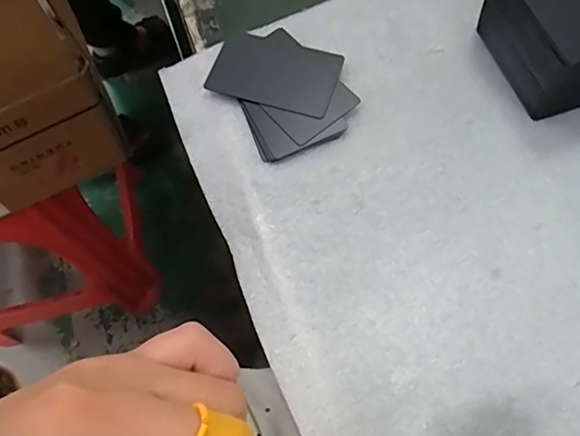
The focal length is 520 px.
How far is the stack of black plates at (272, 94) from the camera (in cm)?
35.1
